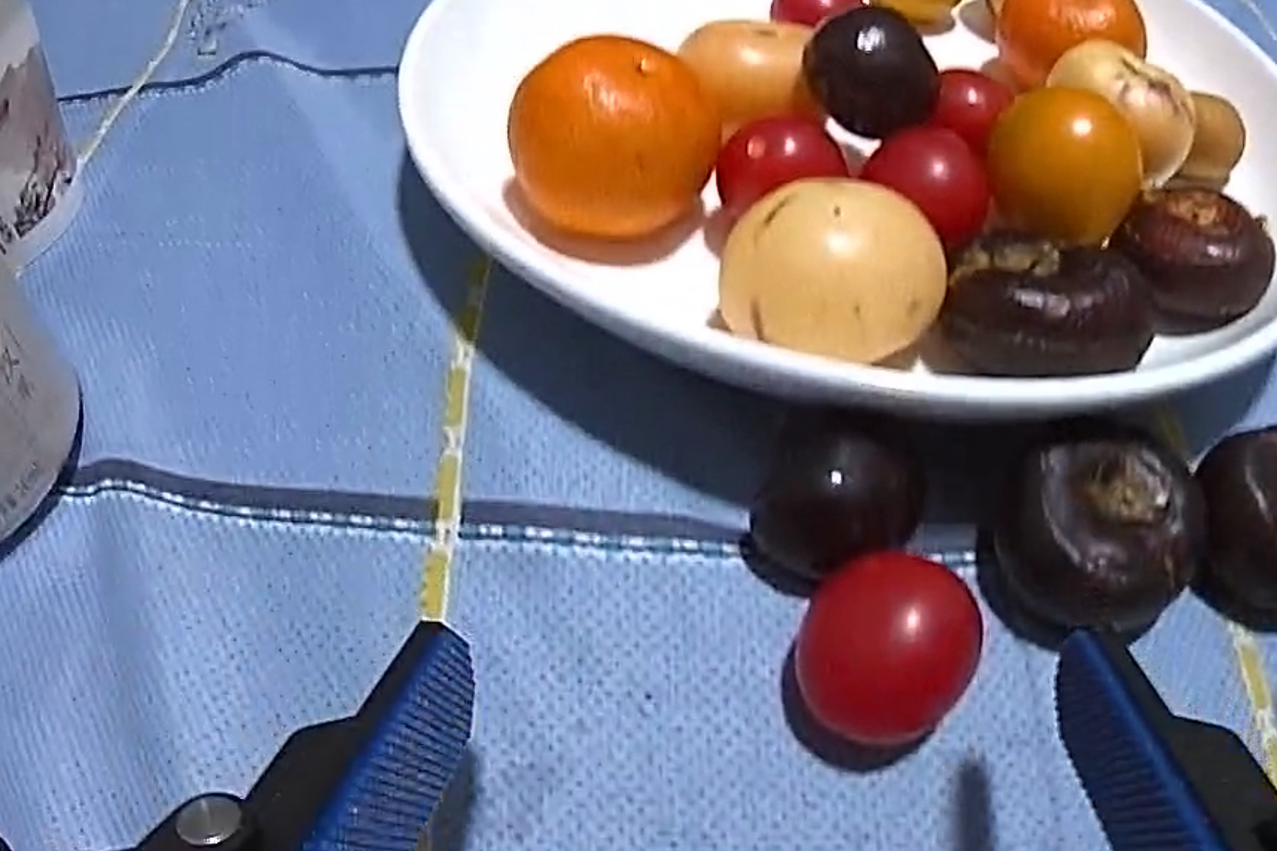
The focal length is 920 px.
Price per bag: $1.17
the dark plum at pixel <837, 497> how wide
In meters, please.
0.028 m
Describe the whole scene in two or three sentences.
A white plate holding orange, red, pale yellow and dark round produce sits on a blue cloth with yellow and dark lines. A red tomato and several dark round items lie on the cloth in front of the plate. Two blue-padded gripper fingers reach in from the bottom, and pale containers are partly visible at the left edge.
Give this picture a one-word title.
Produce
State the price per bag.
The price per bag is $1.17.
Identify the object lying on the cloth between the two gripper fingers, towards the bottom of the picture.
It is a shiny red tomato.
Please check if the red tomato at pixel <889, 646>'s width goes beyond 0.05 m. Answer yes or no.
no
